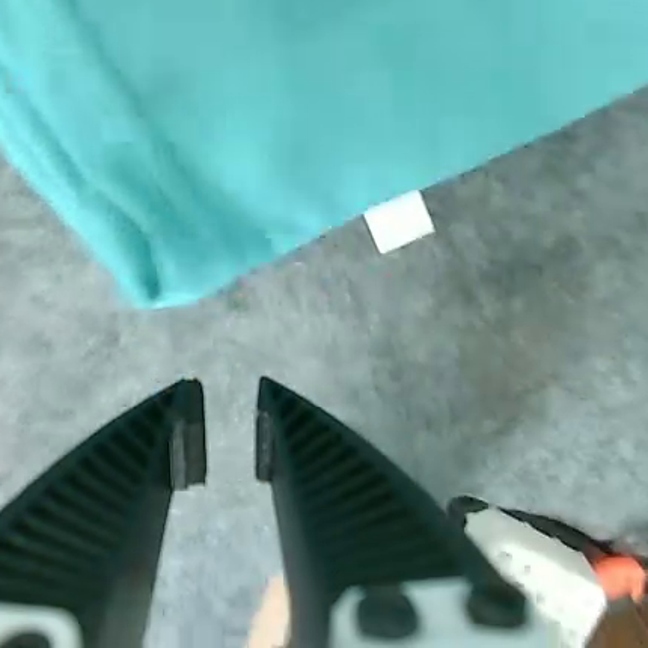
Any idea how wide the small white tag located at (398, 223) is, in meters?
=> 0.015 meters
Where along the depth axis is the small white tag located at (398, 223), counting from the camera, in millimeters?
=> 174 millimeters
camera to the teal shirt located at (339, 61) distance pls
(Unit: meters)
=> 0.155 meters
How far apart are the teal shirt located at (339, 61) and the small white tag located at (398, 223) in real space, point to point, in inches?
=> 1.7 inches
